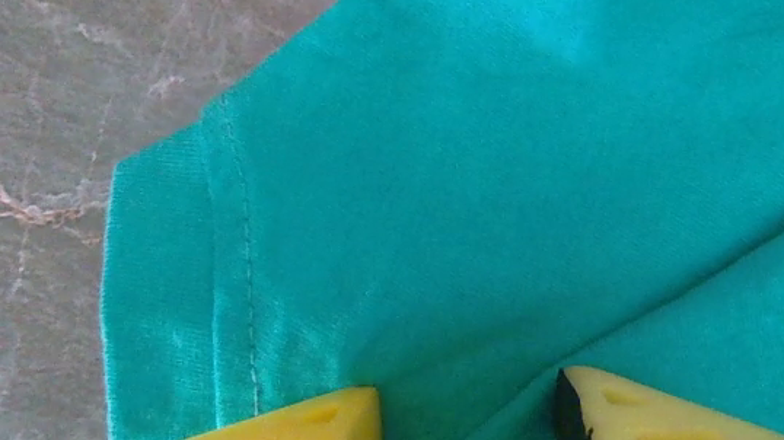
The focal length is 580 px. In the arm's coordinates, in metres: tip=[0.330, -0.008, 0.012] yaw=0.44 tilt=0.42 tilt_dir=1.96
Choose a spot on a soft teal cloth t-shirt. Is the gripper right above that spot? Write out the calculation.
Soft teal cloth t-shirt: pixel (609, 128)
Going straight down, the gripper lands at: (466, 398)
Gap right in the image: about 0.024 m
Gap up in the image: about 0.044 m
Image right, in the arm's axes = (cos(yaw), sin(yaw)) = (cos(0.44), sin(0.44)) = (0.905, 0.426)
Image up, in the arm's axes = (-sin(yaw), cos(yaw)) = (-0.426, 0.905)
Move = gap right * image right + gap up * image up = 0.024 * (0.905, 0.426) + 0.044 * (-0.426, 0.905) = (0.003, 0.050) m
Goal = tip + move = (0.330, -0.008) + (0.003, 0.050) = (0.333, 0.042) m
Length of the move = sqrt(0.003^2 + 0.050^2) = 0.050 m
Lined up (within 0.02 m)? 0.050 >= 0.02, so no
